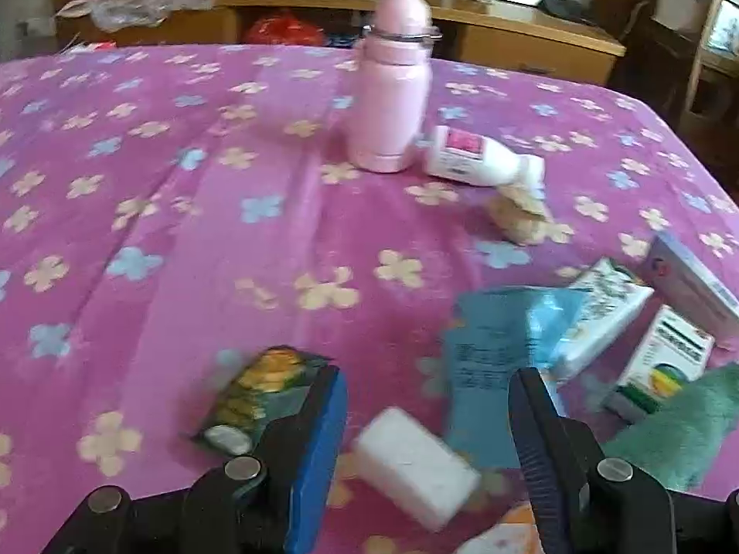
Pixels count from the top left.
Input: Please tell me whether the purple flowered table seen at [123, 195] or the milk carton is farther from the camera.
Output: The purple flowered table
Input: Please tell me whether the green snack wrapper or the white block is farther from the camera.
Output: The green snack wrapper
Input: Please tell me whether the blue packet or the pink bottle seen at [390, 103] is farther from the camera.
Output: The pink bottle
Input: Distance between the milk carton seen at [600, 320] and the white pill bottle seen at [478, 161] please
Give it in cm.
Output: About 19.7cm
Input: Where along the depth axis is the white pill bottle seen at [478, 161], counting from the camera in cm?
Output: About 43.1cm
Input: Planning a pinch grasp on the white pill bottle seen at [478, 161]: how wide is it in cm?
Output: About 4.8cm
